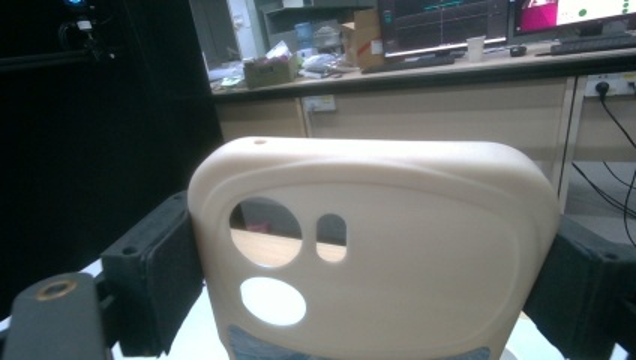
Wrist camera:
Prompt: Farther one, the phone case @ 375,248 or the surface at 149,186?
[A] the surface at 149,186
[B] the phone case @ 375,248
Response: [A]

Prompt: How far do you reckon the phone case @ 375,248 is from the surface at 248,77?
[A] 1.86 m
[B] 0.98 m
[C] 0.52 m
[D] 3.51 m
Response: [A]

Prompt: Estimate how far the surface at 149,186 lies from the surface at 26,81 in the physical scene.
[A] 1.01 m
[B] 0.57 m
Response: [B]

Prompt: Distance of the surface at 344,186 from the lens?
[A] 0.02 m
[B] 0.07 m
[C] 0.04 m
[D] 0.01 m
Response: [B]

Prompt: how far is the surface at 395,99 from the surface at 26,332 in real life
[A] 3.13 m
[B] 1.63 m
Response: [B]

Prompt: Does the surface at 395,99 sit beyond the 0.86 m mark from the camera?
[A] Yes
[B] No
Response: [A]

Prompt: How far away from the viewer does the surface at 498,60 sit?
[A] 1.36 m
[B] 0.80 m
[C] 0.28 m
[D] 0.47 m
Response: [A]

